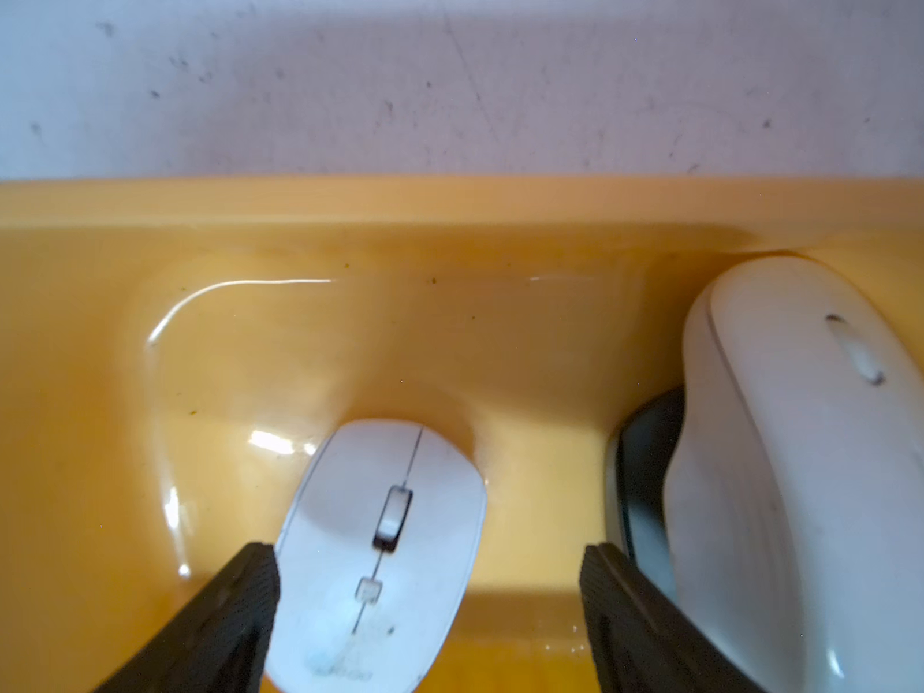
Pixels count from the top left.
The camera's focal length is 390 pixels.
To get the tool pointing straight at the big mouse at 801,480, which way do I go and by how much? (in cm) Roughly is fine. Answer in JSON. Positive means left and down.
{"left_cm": -7, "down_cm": -3}
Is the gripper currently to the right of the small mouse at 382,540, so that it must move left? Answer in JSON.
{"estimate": true}
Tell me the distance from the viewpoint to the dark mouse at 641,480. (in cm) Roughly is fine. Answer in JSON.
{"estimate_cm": 11}
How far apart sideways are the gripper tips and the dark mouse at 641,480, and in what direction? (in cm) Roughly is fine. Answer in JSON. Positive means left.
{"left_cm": -6}
